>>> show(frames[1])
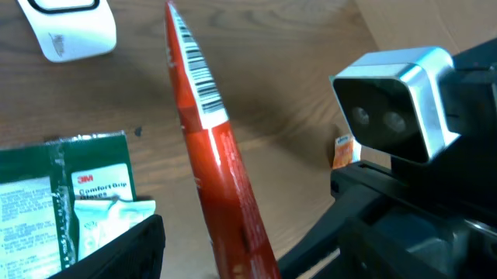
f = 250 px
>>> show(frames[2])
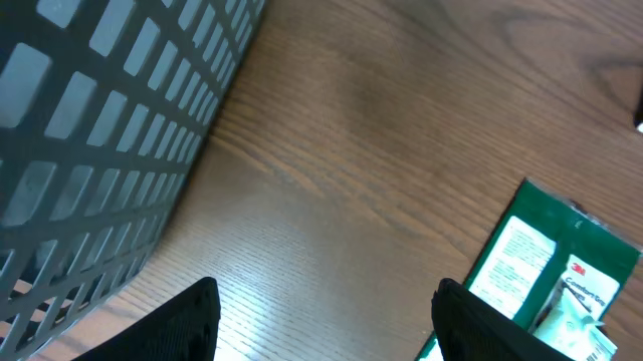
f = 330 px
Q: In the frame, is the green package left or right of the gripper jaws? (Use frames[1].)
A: left
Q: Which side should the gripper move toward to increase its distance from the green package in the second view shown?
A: left
